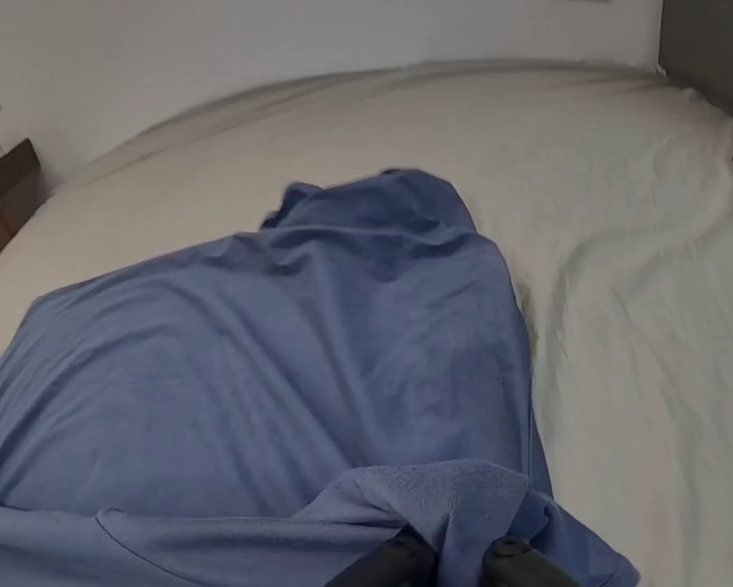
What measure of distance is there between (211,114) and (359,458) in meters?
1.137

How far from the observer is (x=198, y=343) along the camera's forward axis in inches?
13.26

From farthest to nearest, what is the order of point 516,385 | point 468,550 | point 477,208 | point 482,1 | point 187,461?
point 482,1, point 477,208, point 187,461, point 516,385, point 468,550

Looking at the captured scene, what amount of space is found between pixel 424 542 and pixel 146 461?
0.839 feet

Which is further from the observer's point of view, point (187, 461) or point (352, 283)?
point (352, 283)

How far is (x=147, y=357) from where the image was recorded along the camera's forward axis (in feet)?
1.123

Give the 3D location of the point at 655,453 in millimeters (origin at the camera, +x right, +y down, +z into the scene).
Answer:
(161, 88, 170)

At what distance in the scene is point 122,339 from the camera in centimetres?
37.5

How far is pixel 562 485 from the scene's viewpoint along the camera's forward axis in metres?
0.175

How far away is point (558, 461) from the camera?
18.6 cm

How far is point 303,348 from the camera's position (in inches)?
11.52

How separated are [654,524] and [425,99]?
784mm

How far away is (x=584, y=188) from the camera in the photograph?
393mm

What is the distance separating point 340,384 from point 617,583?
0.659ft

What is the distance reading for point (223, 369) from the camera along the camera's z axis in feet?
0.998

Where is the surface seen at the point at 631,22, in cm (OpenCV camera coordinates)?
(71.6, -86.6, 85.2)

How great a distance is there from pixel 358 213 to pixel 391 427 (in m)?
0.198

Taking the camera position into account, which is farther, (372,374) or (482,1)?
(482,1)

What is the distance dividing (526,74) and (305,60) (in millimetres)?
641

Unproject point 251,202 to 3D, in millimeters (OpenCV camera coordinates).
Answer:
(-156, -123, 525)

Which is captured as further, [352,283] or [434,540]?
[352,283]

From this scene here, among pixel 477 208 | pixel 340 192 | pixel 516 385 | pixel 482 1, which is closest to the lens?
pixel 516 385

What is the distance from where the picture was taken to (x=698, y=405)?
0.181 m
